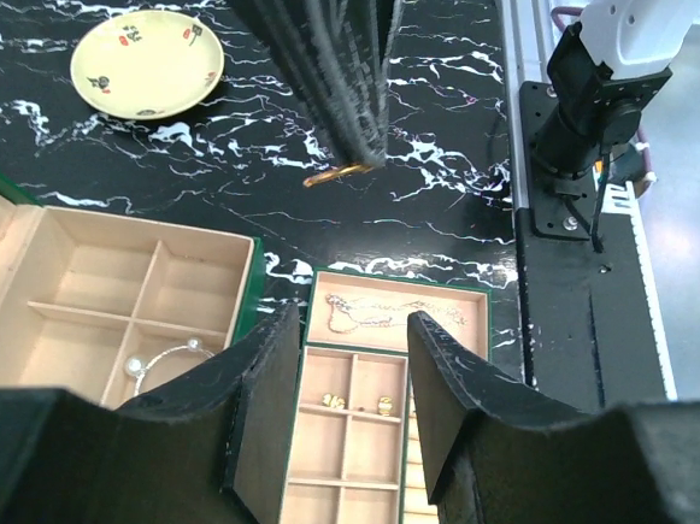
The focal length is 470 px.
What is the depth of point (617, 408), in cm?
3.5
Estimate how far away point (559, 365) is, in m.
0.408
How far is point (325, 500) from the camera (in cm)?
34.4
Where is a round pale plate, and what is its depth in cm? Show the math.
Location: (147, 64)
Edge pixels: (71, 65), (222, 65)
Size in pixels = 222 - 71 = 151 px
Real size: about 15.1 cm
Distance from the camera = focal length * real size / size in pixels = 470 * 15.1 / 151 = 47.0 cm
